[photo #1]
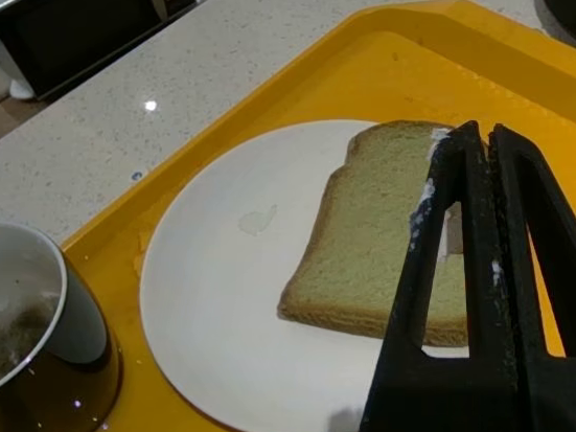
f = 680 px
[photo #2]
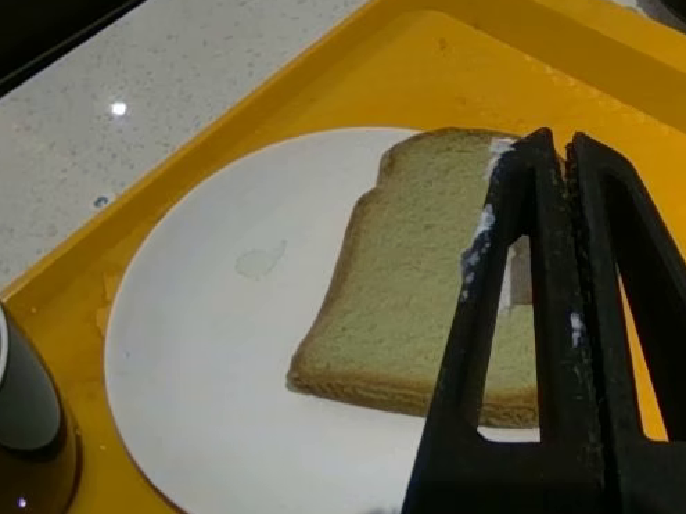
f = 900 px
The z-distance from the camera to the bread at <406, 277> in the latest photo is 0.388 m.
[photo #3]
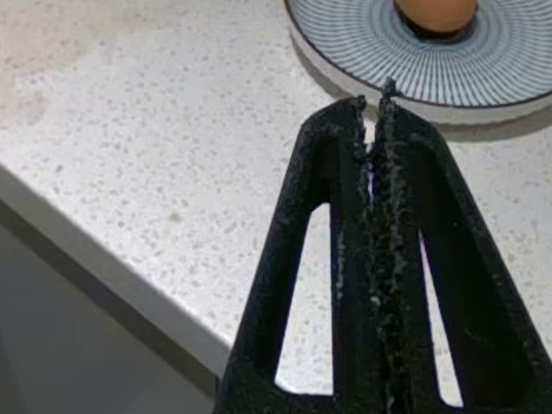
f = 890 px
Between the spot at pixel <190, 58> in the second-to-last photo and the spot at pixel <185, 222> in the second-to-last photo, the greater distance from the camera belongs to the spot at pixel <190, 58> in the second-to-last photo.
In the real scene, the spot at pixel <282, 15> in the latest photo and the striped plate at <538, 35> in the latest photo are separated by 0.149 m, point to point.
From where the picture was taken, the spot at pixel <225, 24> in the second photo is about 0.539 m away.
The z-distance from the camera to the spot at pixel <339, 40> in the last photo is 0.501 m.
